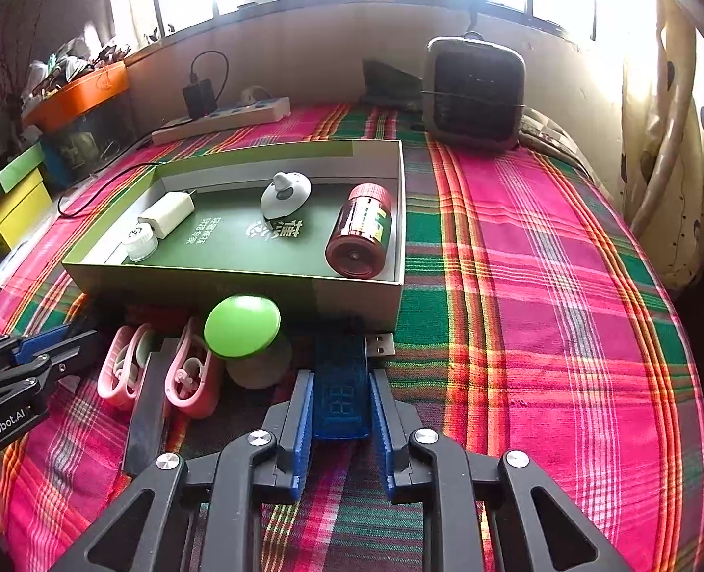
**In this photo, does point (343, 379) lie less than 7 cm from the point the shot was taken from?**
No

